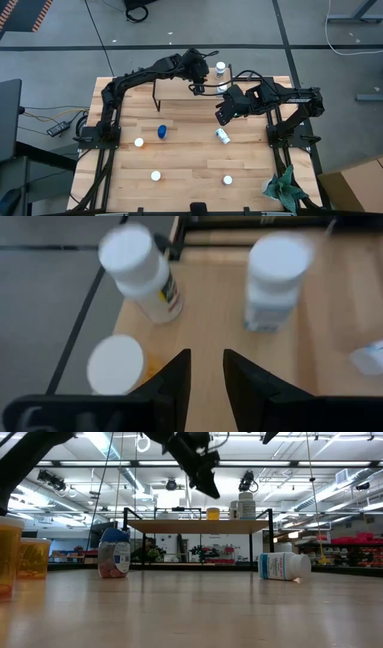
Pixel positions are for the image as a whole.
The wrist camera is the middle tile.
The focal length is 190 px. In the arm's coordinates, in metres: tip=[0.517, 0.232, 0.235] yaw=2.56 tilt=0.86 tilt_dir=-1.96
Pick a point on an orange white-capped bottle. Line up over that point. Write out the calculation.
Orange white-capped bottle: at (116, 366)
Going straight down, the gripper lands at: (232, 404)
Error right in the image ≈ -0.067 m
Error up in the image ≈ 0.004 m
Image right, in the arm's axes = (cos(yaw), sin(yaw)) = (cos(2.56), sin(2.56)) = (-0.836, 0.549)
Image up, in the arm's axes = (-sin(yaw), cos(yaw)) = (-0.549, -0.836)
Move = error right × image right + error up × image up = -0.067 × (-0.836, 0.549) + 0.004 × (-0.549, -0.836) = (0.054, -0.040) m
New position = tip + move = (0.517, 0.232) + (0.054, -0.040) = (0.571, 0.192) m
Length of the move = √(0.054² + (-0.040)²) = 0.067 m
Lined up before the move (within 0.02 m)? 0.067 ≥ 0.02, so no
